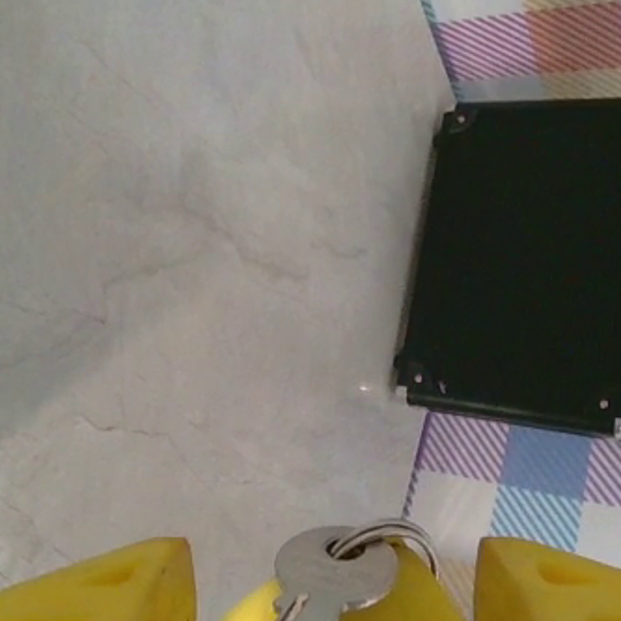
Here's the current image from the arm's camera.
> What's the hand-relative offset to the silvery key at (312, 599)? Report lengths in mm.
3 left, then 5 down, then 1 forward
